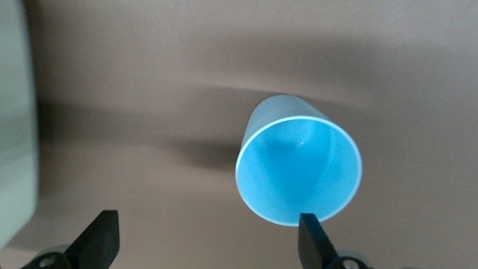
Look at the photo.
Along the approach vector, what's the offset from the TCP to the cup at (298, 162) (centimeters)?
9.3 cm
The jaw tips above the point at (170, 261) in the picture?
yes
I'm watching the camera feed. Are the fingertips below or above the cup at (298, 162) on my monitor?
below
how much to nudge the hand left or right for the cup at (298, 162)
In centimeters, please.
right by 6.9 cm
